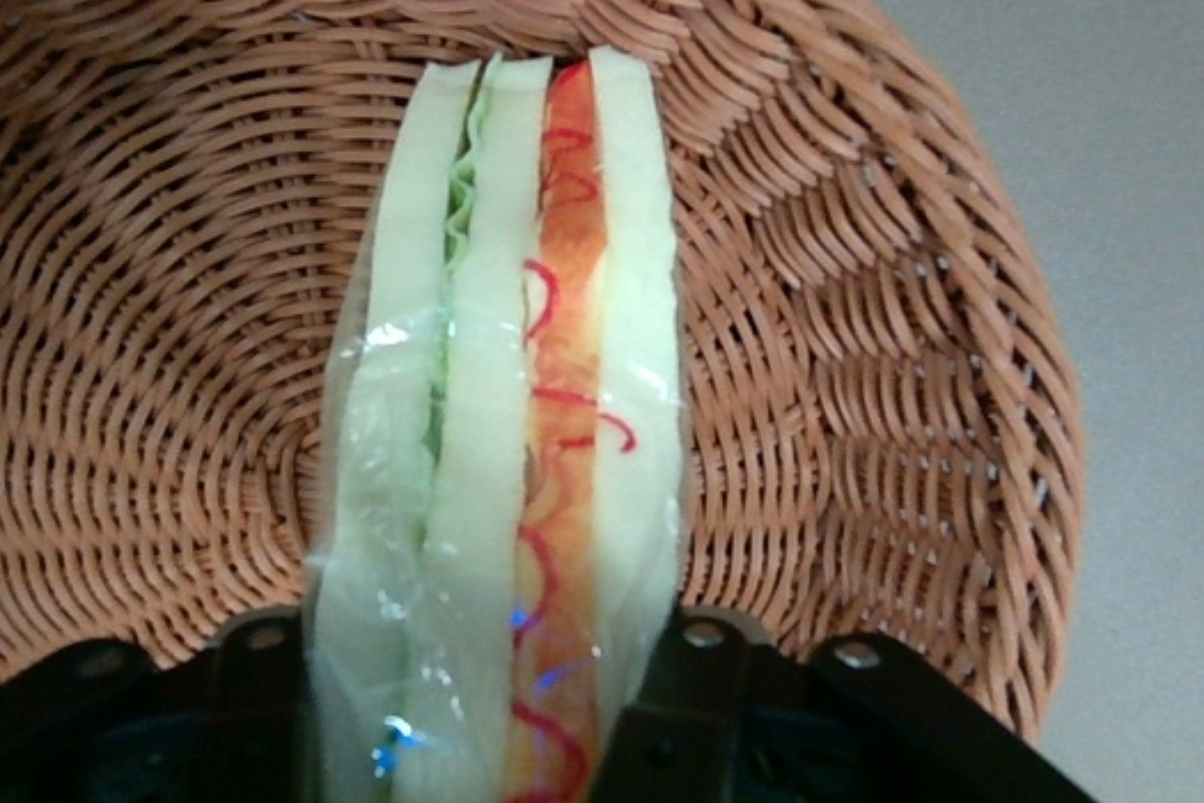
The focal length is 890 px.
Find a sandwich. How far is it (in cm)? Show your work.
Position in the image: (512, 462)
Opposite edges: (331, 429), (683, 455)
Size in pixels = √((683 - 331)² + (455 - 429)²) = 353 px
Physical size ≈ 5.0 cm
Distance from the camera = focal length · physical size / size in pixels = 890 · 5.0 / 353 = 12.6 cm
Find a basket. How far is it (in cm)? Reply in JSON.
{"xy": [99, 276], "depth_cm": 20.1}
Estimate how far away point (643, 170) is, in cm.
14.6
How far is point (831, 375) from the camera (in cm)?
20.3
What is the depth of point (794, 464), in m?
0.212
